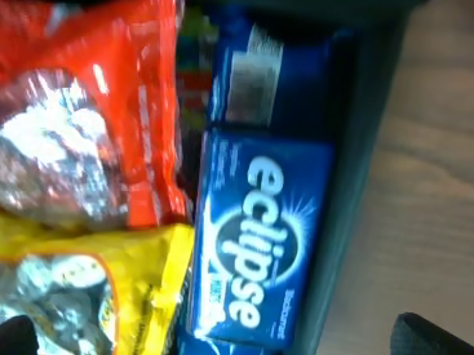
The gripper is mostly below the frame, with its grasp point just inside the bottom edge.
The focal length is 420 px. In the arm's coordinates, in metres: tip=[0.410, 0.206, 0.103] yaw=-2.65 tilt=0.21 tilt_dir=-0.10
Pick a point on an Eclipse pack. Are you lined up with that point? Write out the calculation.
Eclipse pack: pixel (258, 243)
Where the gripper would land: (232, 257)
Gap right in the picture ≈ 0.008 m
Gap up in the picture ≈ 0.006 m
Picture right, in the arm's axes = (cos(yaw), sin(yaw)) = (cos(-2.65), sin(-2.65)) = (-0.882, -0.472)
Picture up, in the arm's axes = (-sin(yaw), cos(yaw)) = (0.472, -0.882)
Move = gap right × picture right + gap up × picture up = 0.008 × (-0.882, -0.472) + 0.006 × (0.472, -0.882) = (-0.004, -0.009) m
Goal = tip + move = (0.410, 0.206) + (-0.004, -0.009) = (0.406, 0.197) m
Length of the move = √((-0.004)² + (-0.009)²) = 0.010 m
Lined up (within 0.02 m)? 0.010 < 0.02, so yes
